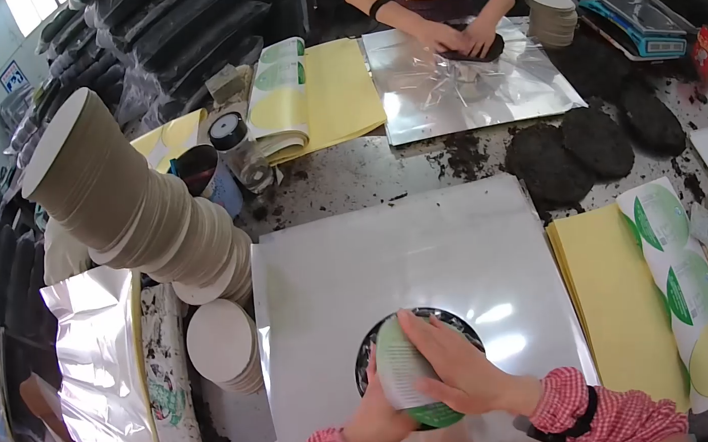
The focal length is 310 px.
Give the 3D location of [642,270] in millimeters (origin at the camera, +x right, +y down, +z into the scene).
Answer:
(540, 106, 399)

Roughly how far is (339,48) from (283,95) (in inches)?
11.59

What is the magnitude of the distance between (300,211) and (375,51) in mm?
495

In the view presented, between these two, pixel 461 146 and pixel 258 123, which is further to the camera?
pixel 258 123

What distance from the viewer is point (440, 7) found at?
889 mm

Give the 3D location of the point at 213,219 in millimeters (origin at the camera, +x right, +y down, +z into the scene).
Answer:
(-230, 0, 475)

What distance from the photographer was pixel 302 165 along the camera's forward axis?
2.241 feet

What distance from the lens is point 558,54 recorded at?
0.641 metres

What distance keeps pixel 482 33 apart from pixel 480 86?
0.157 metres

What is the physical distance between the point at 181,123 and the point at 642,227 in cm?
112.9

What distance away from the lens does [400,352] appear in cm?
33.0

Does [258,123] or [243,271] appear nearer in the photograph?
[243,271]

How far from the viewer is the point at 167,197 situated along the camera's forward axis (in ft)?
1.208

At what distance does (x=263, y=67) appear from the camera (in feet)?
2.653

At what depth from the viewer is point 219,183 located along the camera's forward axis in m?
0.571

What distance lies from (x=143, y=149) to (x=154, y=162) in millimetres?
66

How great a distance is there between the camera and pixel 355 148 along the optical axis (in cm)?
67.9

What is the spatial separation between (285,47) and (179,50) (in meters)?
0.853

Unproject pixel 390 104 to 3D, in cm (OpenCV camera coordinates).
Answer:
(7.7, -25.8, 65.4)

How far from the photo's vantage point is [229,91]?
0.777 metres

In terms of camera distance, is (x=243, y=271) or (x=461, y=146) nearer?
(x=243, y=271)
